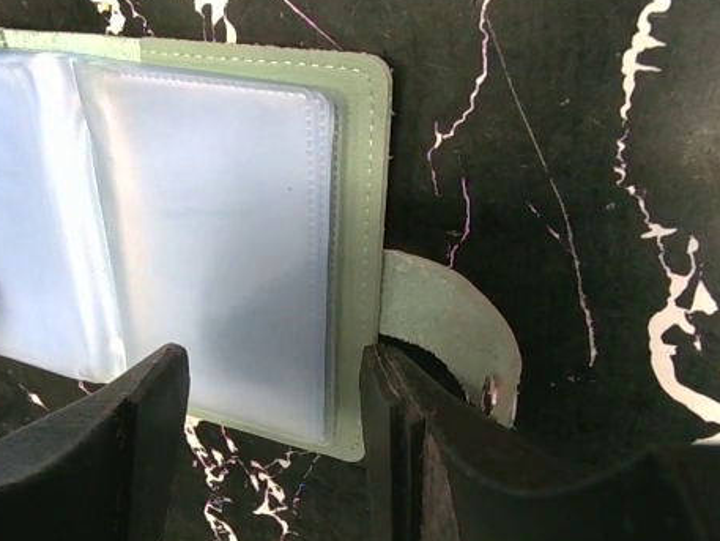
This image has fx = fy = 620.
camera to the spot at <40, 197> distance pls
In cm, please. Return JSON.
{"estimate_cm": 15.9}
I need to know: is the spot at <399, 29> nearer the camera than the spot at <136, 514> is? Return JSON.
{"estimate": false}
I want to know how far the spot at <512, 439> is from the camera. In cm, please. Return JSON.
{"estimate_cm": 9.0}
Determine whether the spot at <569, 259> is located at a distance greater than 30 cm from the camera. Return JSON.
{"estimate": false}
Find the distance between the spot at <22, 347> and the camera. In cm, please. Return JSON.
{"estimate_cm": 18.7}
What depth would a depth sensor at the camera report for the spot at <339, 305> (cm)? Return JSON.
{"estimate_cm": 14.4}
